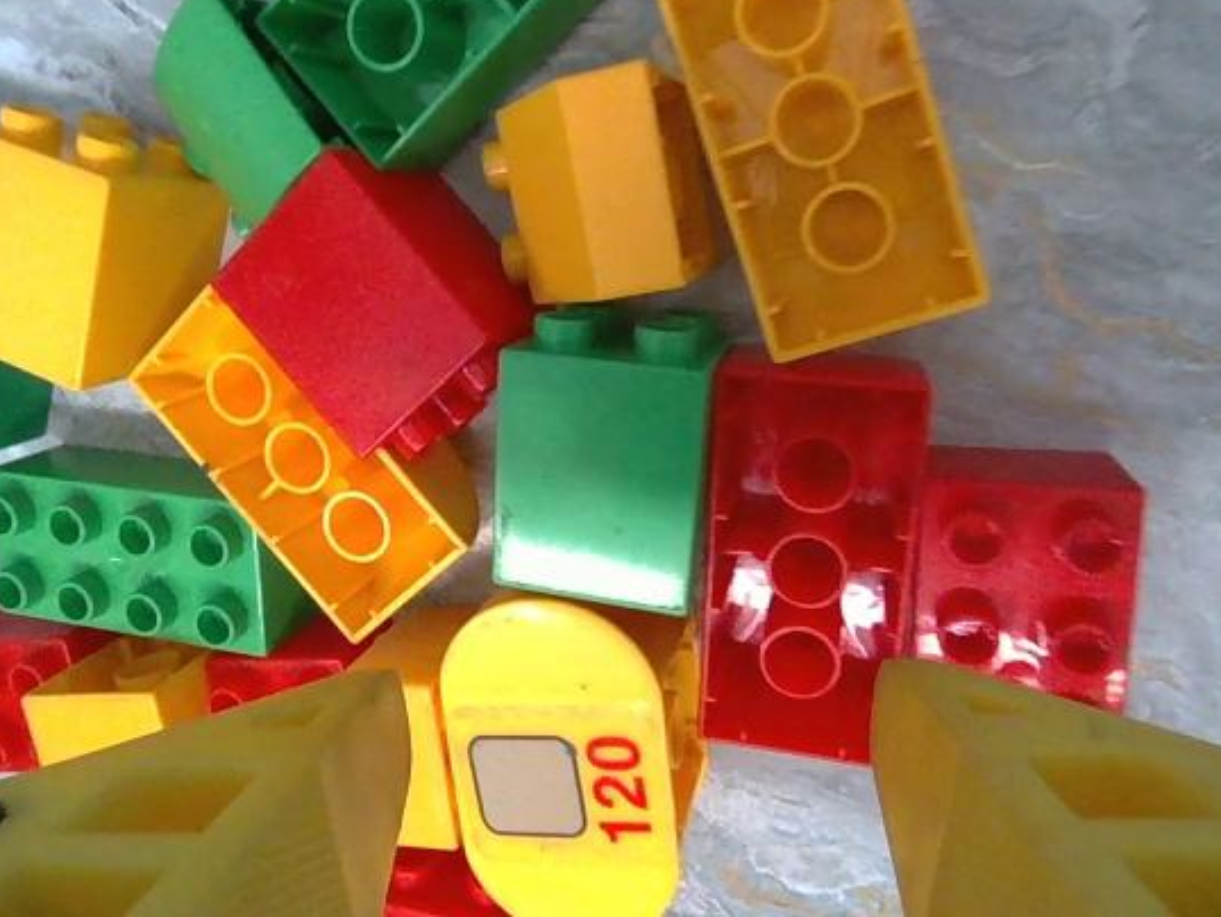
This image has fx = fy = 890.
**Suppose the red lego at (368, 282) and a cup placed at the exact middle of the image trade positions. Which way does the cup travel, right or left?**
left

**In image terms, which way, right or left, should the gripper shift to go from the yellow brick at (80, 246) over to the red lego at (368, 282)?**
right

